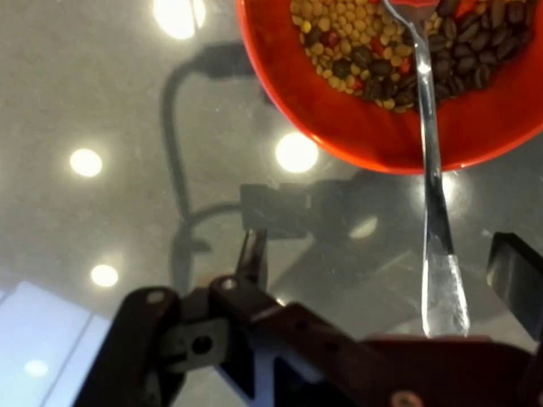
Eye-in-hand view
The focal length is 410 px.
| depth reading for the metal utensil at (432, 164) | 16 cm |
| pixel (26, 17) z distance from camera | 19 cm |
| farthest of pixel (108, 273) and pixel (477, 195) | Pixel (108, 273) |
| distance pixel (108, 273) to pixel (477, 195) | 22 cm |
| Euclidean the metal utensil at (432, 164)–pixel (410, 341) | 9 cm |
